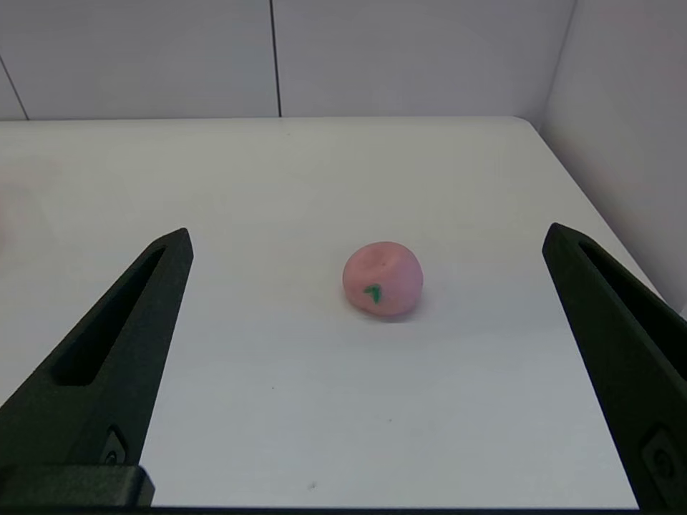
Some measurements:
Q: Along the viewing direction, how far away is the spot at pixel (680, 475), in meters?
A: 0.076 meters.
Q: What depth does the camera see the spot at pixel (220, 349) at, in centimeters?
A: 34.4 centimeters.
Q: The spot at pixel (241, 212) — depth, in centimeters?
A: 47.8 centimeters.
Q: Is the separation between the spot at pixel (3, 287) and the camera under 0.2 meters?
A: No.
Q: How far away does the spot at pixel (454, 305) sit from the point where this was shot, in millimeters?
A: 399 millimeters.
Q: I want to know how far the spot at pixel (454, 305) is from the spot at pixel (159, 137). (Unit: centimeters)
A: 43.9 centimeters.
